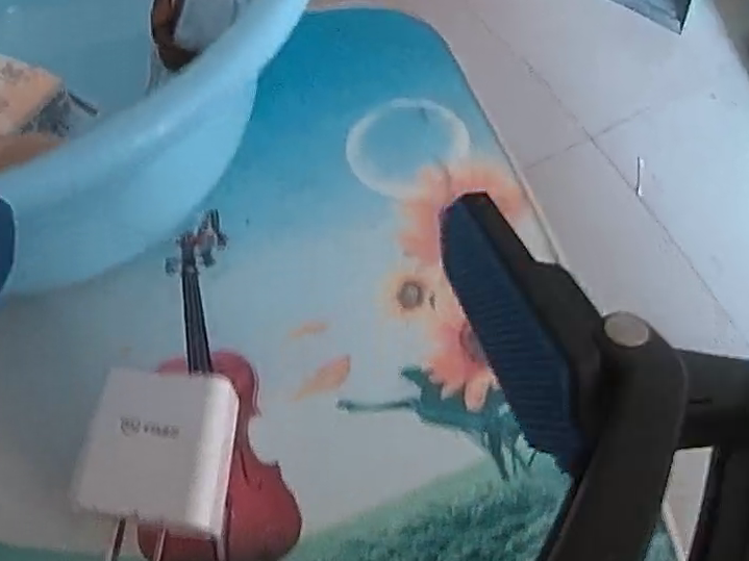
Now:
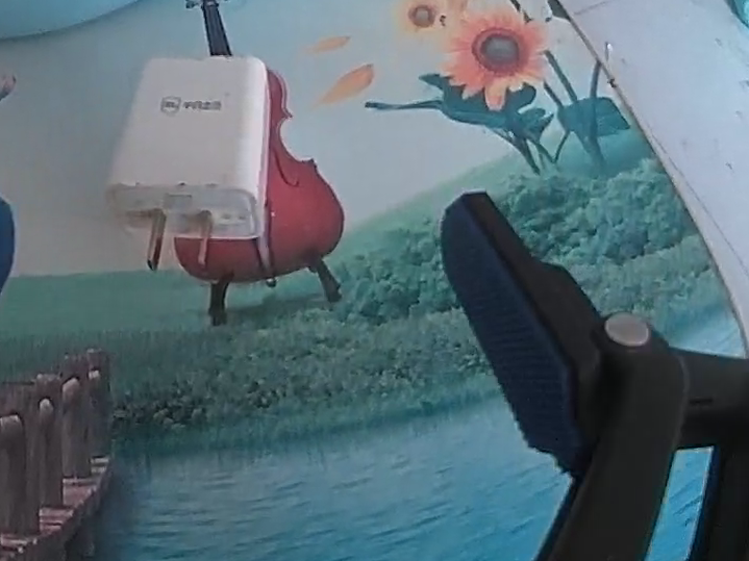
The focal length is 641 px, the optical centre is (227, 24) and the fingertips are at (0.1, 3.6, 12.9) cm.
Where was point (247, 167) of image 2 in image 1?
[198, 504]
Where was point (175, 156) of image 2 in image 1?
[131, 483]
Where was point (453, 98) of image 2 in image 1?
[431, 397]
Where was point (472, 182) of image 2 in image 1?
[436, 491]
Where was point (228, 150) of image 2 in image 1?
[181, 487]
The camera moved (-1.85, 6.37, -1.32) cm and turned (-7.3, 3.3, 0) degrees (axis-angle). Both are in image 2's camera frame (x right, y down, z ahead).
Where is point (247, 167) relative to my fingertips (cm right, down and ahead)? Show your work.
Same point in image 1: (198, 504)
Lens distortion: too large to triangulate
Depth ≈ 14.9 cm
Right of the camera = (x - centre x) × depth / focal length = (247 - 227) × 14.9 / 641 = 0.5 cm
Down from the camera = (y - centre y) × depth / focal length = (167 - 24) × 14.9 / 641 = 3.3 cm
From the fingertips = (right, down, depth) - fingertips = (0.5, 3.3, 14.9) - (0.1, 3.6, 12.9) = (0.4, -0.3, 2.0) cm
Would the fingertips close on that exact spot? no
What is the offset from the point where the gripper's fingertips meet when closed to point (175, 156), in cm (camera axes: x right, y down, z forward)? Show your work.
Same point in image 1: (131, 483)
Lens distortion: too large to triangulate
Depth ≈ 15.2 cm
Right of the camera = (x - centre x) × depth / focal length = (175 - 227) × 15.2 / 641 = -1.2 cm
Down from the camera = (y - centre y) × depth / focal length = (156 - 24) × 15.2 / 641 = 3.1 cm
From the fingertips = (right, down, depth) - fingertips = (-1.2, 3.1, 15.2) - (0.1, 3.6, 12.9) = (-1.3, -0.5, 2.3) cm
Would the fingertips close on that exact spot? no
